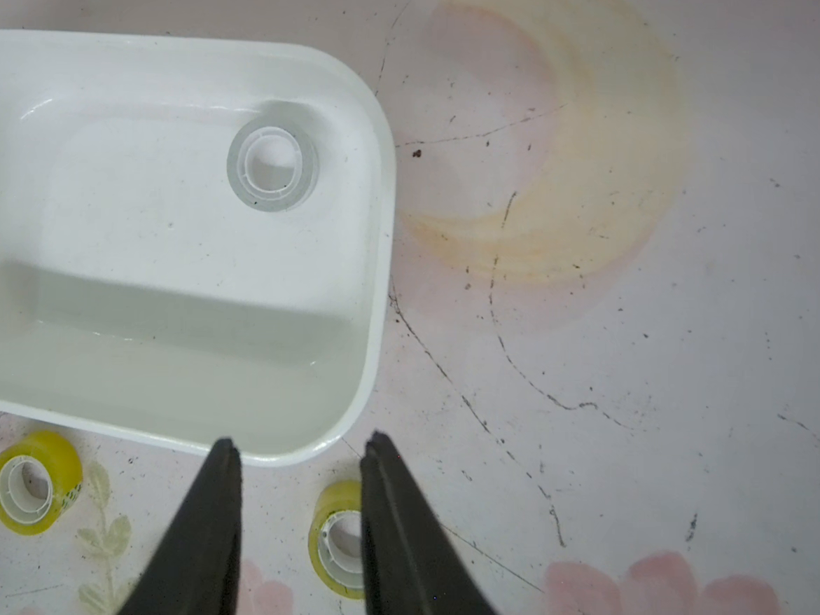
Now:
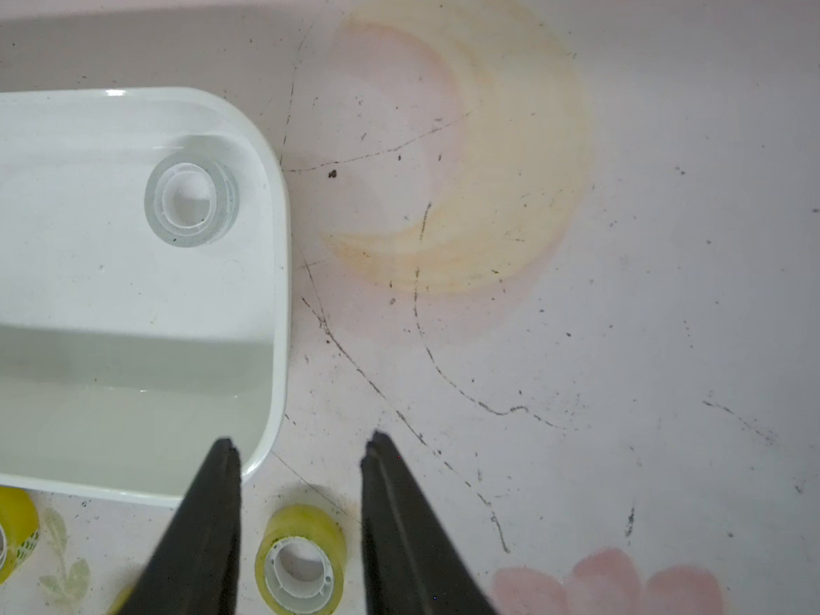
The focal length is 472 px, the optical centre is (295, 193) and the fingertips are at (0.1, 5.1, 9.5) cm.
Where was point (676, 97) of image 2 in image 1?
[776, 109]
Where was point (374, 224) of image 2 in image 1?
[455, 208]
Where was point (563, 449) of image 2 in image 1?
[630, 449]
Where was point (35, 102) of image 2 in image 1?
[140, 47]
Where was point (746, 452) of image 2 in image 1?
[817, 469]
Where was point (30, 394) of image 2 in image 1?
[86, 345]
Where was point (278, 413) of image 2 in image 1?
[366, 388]
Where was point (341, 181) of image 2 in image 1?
[425, 162]
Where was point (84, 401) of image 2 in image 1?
[145, 358]
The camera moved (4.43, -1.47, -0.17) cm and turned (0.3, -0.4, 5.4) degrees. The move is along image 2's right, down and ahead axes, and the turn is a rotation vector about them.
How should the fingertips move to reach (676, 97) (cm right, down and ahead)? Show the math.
Match in image 1: (776, 109)
Lens distortion: small
Without the rotation = (776, 109) rotated by (-0.3, 0.4, -5.4) degrees = (772, 66)
Shift in x = 772 − 676 = 96 px
Pixels from centre = 772 − 295 = 477 px
Depth = (focal length × move right − pixels from centre × move ahead) ÷ shift = (472 × 4.43 − 477 × (-0.17)) ÷ 96 = (2090.96 − (-81.09)) ÷ 96 = 2172.05 ÷ 96 = 22.6 cm
Right of the camera ≈ 18.3 cm
Down from the camera ≈ -4.3 cm
Offset = (right, down, depth) − fingertips = (18.3, -4.3, 22.6) − (0.1, 5.1, 9.5) = (18.2, -9.4, 13.1) cm
Between the fingers? no
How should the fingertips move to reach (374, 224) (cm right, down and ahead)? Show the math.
Match in image 1: (455, 208)
Lens distortion: small
Without the rotation = (455, 208) rotated by (-0.3, 0.4, -5.4) degrees = (460, 195)
Shift in x = 460 − 374 = 86 px
Pixels from centre = 460 − 295 = 165 px
Depth = (focal length × move right − pixels from centre × move ahead) ÷ shift = (472 × 4.43 − 165 × (-0.17)) ÷ 86 = (2090.96 − (-28.05)) ÷ 86 = 2119.01 ÷ 86 = 24.6 cm
Right of the camera = (x − centre x) × depth ÷ focal length = (374 − 295) × 24.6 ÷ 472 = 4.1 cm
Down from the camera = (y − centre y) × depth ÷ focal length = (224 − 193) × 24.6 ÷ 472 = 1.6 cm
Offset = (right, down, depth) − fingertips = (4.1, 1.6, 24.6) − (0.1, 5.1, 9.5) = (4.0, -3.5, 15.1) cm
Between the fingers? no
